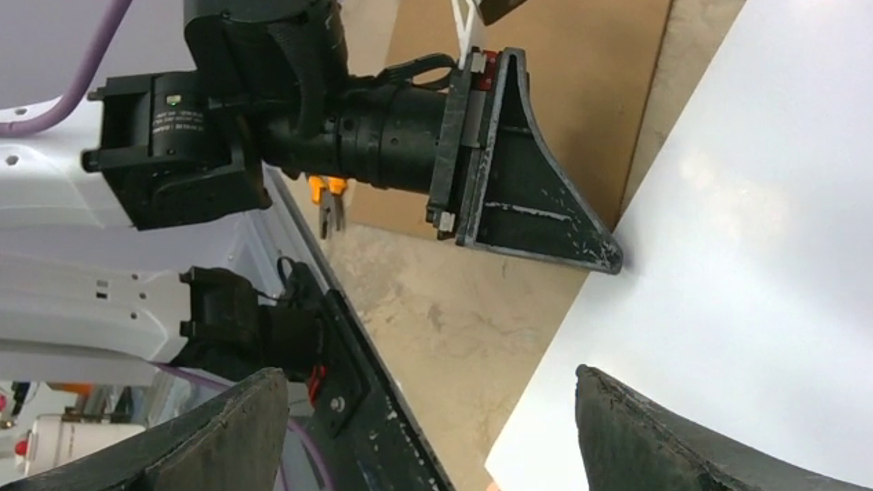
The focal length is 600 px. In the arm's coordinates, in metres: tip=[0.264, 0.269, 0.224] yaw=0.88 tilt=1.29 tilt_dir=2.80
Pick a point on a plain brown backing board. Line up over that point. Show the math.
Plain brown backing board: pixel (589, 26)
Going straight down, the gripper lands at: (771, 420)
Offset right in the image: about -0.067 m
Offset up in the image: about 0.256 m
Image right, in the arm's axes = (cos(yaw), sin(yaw)) = (cos(0.88), sin(0.88)) = (0.637, 0.771)
Image up, in the arm's axes = (-sin(yaw), cos(yaw)) = (-0.771, 0.637)
Move = offset right * image right + offset up * image up = -0.067 * (0.637, 0.771) + 0.256 * (-0.771, 0.637) = (-0.240, 0.111) m
Goal = tip + move = (0.264, 0.269) + (-0.240, 0.111) = (0.024, 0.380) m
Distance to move = sqrt((-0.240)^2 + 0.111^2) = 0.264 m
Lined up before moving (within 0.02 m)? 0.264 >= 0.02, so no
